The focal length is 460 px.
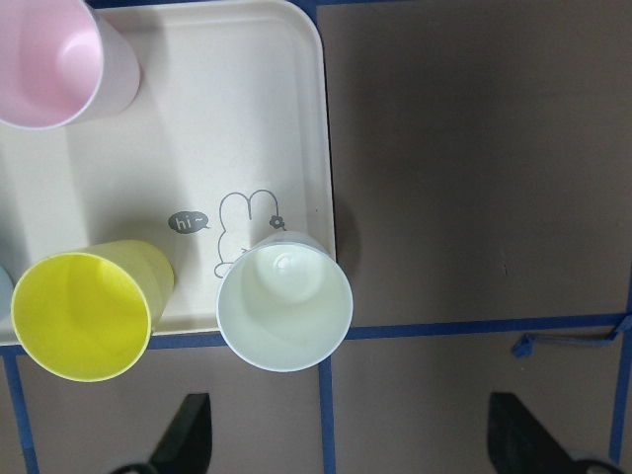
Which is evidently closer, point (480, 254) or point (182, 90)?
point (182, 90)

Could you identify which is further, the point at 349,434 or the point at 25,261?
the point at 349,434

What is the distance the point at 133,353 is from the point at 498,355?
266mm

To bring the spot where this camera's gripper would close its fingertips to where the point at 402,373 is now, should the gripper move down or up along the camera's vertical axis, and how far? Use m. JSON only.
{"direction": "down", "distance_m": 0.049}

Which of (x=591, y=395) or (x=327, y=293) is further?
(x=591, y=395)

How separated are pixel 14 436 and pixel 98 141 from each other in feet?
0.814

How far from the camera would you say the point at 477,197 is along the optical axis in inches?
13.05

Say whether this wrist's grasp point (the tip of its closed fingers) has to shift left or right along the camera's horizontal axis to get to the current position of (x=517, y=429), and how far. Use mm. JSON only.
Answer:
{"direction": "right", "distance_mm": 42}

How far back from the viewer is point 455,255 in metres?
0.341

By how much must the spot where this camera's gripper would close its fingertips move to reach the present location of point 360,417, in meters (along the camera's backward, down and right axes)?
(-0.207, 0.086, 0.022)

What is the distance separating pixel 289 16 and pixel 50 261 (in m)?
0.207

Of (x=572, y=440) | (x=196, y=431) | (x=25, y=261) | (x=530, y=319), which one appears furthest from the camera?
(x=572, y=440)

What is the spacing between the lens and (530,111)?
318 mm

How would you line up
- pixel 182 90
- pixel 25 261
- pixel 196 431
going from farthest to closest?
pixel 25 261, pixel 182 90, pixel 196 431

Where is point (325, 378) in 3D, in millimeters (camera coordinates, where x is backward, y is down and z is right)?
(-360, 110, 5)

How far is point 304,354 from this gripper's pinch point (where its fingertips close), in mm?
117

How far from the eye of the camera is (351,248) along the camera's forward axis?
1.110 ft

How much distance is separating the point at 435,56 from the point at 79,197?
0.265m

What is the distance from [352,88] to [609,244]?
0.735 feet

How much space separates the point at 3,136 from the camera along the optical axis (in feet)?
1.018

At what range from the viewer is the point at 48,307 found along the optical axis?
0.911ft

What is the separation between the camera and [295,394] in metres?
0.362

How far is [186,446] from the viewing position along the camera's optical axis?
118 mm

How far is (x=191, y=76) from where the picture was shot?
30.7cm

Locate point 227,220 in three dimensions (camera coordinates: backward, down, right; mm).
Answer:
(-330, -13, -65)

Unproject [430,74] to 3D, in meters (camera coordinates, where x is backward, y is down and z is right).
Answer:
(-0.312, -0.112, 0.076)

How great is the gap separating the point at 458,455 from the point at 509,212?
204 millimetres
